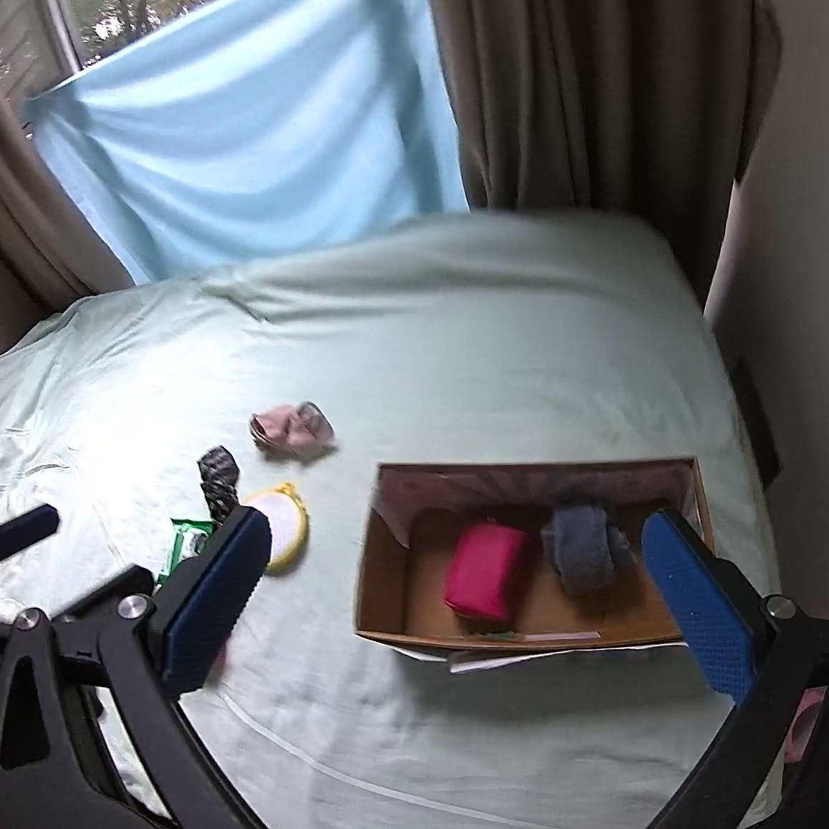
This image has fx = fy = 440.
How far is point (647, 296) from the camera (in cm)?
61.2
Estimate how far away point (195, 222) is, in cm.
102.1
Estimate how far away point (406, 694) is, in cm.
36.7
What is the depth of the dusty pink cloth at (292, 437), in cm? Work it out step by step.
Physical size ≈ 7.0 cm
Edges: (289, 404), (295, 456)
Apparent size = √((295 − 289)² + (456 − 404)²) = 52 px
Depth = focal length × physical size / apparent size = 440 × 7.0 / 52 = 59.2 cm
